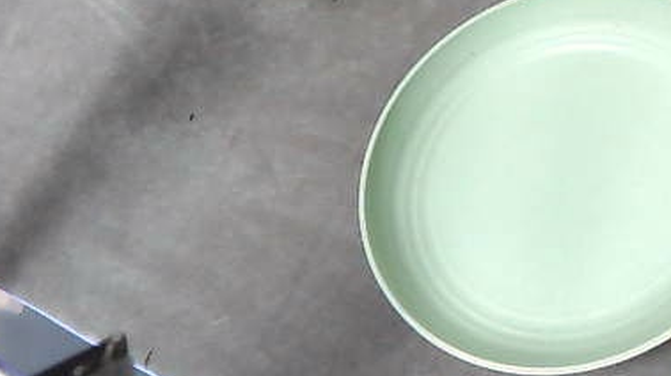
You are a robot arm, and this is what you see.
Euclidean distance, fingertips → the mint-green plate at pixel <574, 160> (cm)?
26.8 cm
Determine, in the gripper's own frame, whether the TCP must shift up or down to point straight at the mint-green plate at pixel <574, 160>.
down
